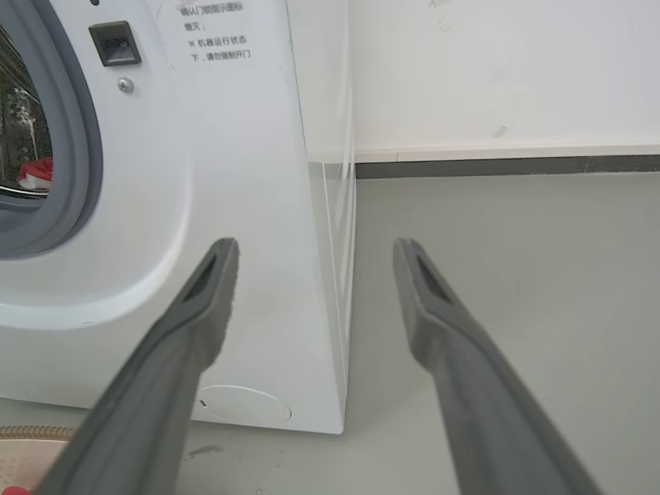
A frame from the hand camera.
**Question:** distance from camera to the spot at (370, 81)?
**Answer:** roughly 0.785 m

**Question:** From the viewpoint of this shot, is the spot at (154, 3) under 0.3 m away? Yes or no?
**Answer:** yes

**Question:** Please report the distance between the lens and the spot at (341, 410).
**Answer:** roughly 0.462 m

**Question:** Of the spot at (109, 127) and the spot at (268, 296), which has the smaller depth?
**Answer:** the spot at (109, 127)

